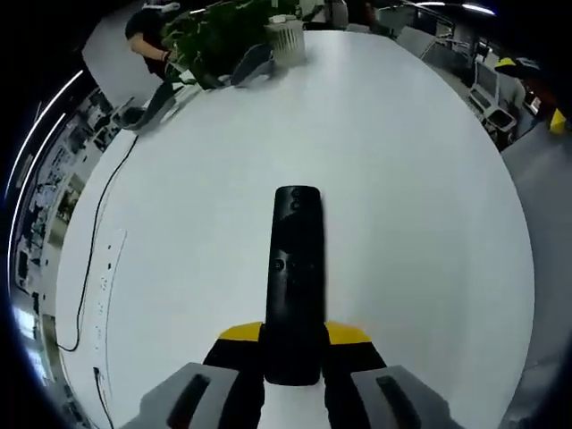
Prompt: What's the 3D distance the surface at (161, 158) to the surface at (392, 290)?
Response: 36.5 cm

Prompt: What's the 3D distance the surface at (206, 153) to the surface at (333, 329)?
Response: 24.9 cm

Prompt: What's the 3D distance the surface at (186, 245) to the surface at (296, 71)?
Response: 40.5 cm

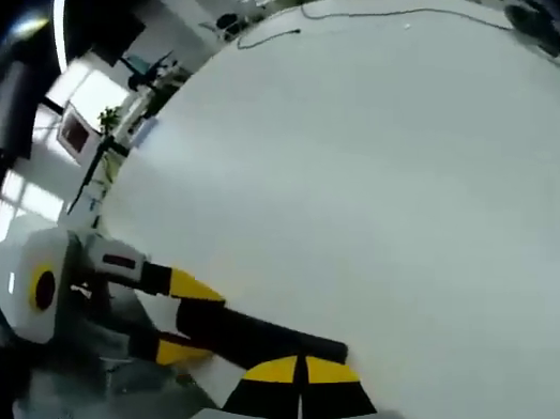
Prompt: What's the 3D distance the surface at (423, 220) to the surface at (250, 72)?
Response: 43.6 cm

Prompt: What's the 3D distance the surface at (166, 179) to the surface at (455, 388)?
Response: 43.3 cm

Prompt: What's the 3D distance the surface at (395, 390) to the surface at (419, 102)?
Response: 24.6 cm

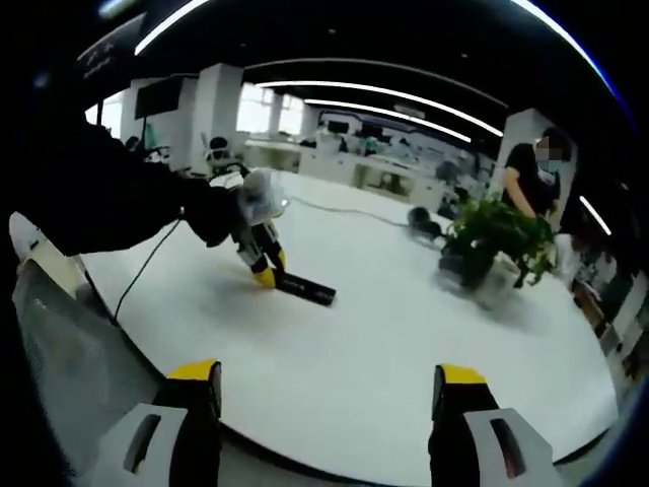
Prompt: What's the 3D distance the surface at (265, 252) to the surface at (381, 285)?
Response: 24.9 cm

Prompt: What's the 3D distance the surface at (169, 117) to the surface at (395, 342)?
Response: 453.3 cm

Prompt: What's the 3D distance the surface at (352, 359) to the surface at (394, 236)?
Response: 48.6 cm

